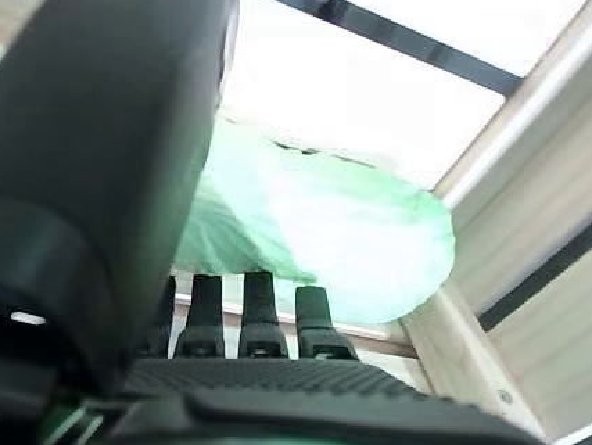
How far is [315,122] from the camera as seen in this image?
0.224 metres

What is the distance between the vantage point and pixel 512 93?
24.2 centimetres

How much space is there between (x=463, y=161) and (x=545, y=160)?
0.037 metres

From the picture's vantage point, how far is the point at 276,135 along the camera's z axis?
0.732 feet

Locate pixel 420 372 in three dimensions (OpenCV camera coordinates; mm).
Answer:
(69, 86, 252)

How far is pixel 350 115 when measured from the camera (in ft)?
0.742

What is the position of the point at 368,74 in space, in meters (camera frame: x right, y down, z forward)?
(0.033, -0.071, 0.215)

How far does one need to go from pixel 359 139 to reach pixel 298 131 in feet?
0.111

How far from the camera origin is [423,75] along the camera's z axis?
0.731 feet

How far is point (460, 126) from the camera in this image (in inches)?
9.66

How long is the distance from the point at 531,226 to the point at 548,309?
43mm

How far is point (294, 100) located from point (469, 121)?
96 millimetres

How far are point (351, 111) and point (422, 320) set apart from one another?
130 millimetres

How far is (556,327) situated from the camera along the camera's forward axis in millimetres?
225

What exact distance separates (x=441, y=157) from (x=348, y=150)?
0.179 ft

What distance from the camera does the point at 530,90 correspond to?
0.239 metres

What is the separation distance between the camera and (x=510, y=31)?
21.9 cm

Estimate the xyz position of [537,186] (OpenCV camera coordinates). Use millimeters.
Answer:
(122, -18, 243)
